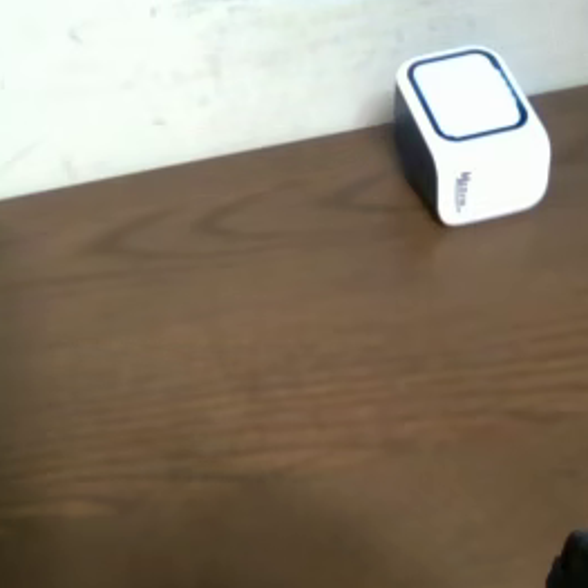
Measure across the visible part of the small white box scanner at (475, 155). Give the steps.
Physical span ≈ 13.5 cm
Edge pixels: (449, 52), (491, 217)
Apparent span = sqrt((491 - 449)^2 + (217 - 52)^2) = 170 px
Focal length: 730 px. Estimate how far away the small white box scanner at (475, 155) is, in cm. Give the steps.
Distance = focal length * physical span / apparent span = 730 * 13.5 / 170 = 58.0 cm
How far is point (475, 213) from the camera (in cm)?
55.1
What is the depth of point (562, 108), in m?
0.65
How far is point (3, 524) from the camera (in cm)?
42.7
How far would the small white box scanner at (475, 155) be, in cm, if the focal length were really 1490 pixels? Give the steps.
Distance = focal length * physical span / apparent span = 1490 * 13.5 / 170 = 118.3 cm
